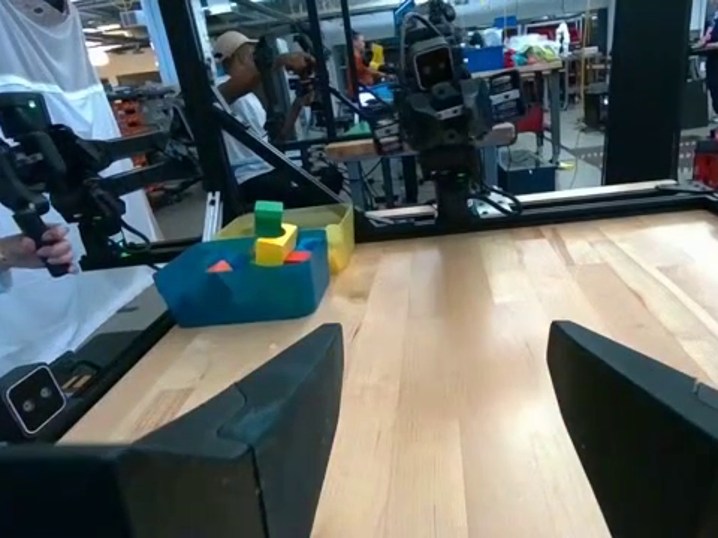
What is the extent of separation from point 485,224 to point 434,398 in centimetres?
39.3

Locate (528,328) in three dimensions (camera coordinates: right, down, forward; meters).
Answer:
(0.153, 0.053, 0.424)

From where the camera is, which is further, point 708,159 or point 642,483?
point 708,159

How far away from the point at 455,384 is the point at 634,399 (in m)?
0.308

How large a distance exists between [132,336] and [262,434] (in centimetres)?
52.9

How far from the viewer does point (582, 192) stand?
719 mm

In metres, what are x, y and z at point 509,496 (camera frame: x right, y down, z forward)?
(0.085, 0.129, 0.266)

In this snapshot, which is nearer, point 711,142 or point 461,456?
point 461,456

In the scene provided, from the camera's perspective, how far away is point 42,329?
257.1 cm

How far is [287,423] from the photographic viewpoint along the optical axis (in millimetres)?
71

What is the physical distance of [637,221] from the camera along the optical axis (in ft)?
2.028

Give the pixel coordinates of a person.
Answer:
(20,253)

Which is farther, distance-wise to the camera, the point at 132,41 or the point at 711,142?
the point at 132,41

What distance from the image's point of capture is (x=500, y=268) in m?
0.551

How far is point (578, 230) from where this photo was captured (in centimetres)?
62.3

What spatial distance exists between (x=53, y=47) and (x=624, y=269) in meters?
2.896

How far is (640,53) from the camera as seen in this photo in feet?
5.740

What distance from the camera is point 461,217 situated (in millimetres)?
703
